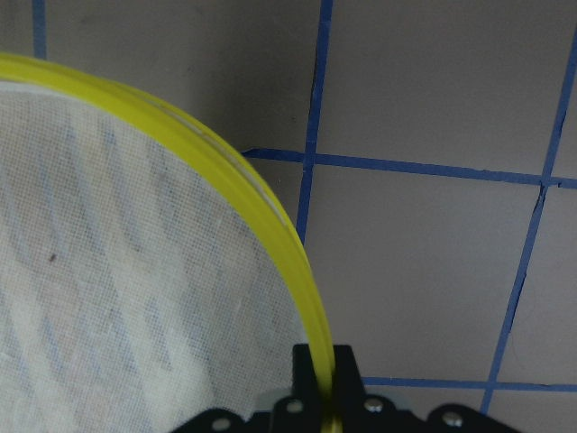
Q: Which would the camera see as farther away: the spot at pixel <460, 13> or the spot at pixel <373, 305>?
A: The spot at pixel <373, 305>.
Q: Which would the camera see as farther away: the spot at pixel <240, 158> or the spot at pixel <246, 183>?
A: The spot at pixel <240, 158>.
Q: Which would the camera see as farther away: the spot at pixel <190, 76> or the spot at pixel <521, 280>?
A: The spot at pixel <521, 280>.
